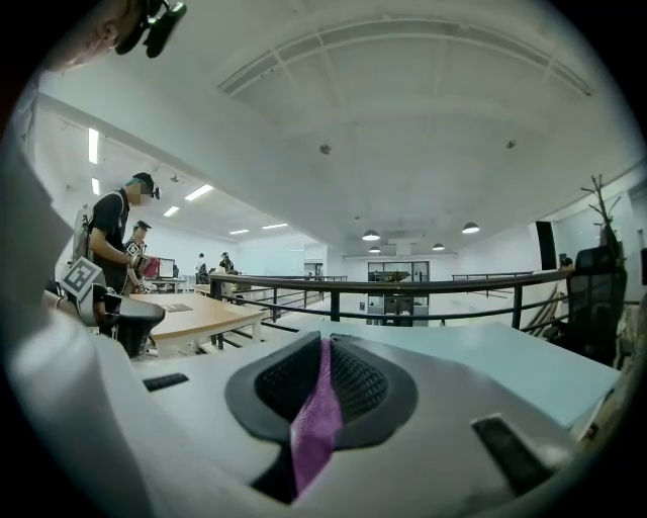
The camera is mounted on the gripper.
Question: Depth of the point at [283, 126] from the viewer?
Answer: 2.11 meters

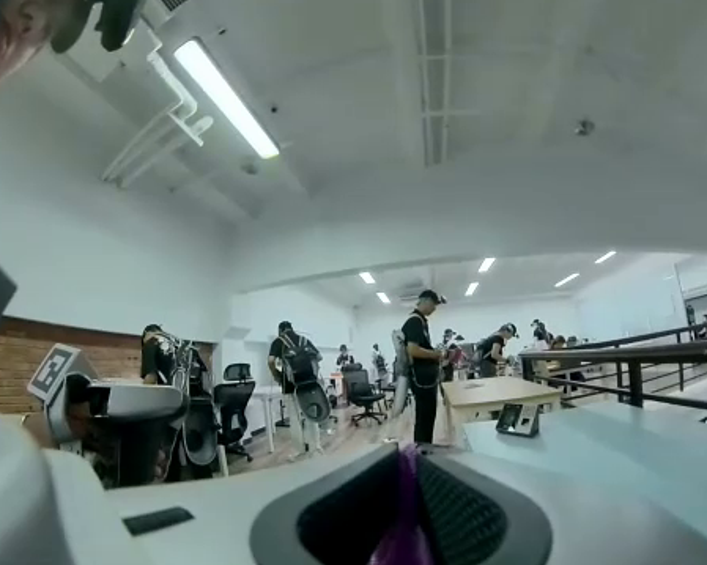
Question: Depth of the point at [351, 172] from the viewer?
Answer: 3.00 meters

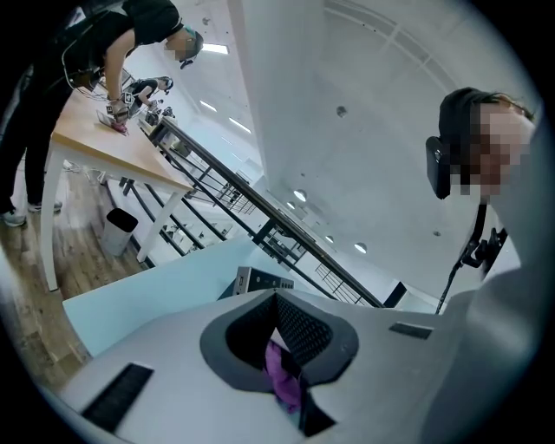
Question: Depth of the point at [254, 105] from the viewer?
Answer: 1.74 meters

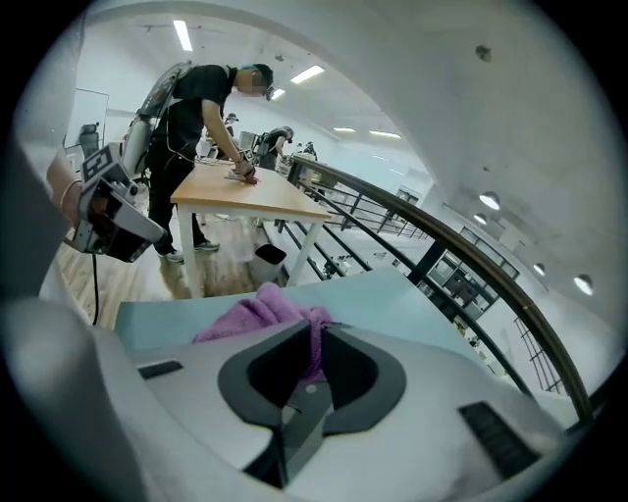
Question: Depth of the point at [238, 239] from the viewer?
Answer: 1.54 meters

